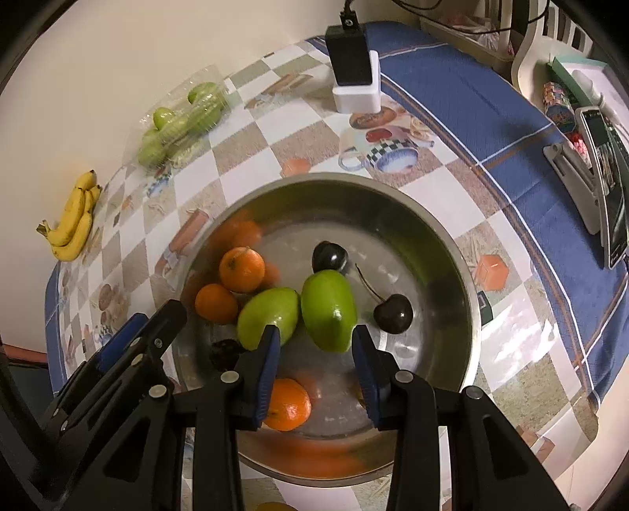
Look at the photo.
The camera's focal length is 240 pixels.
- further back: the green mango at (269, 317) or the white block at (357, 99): The white block
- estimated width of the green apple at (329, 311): 3.6 centimetres
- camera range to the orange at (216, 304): 17.9 centimetres
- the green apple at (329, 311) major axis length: 5.5 centimetres
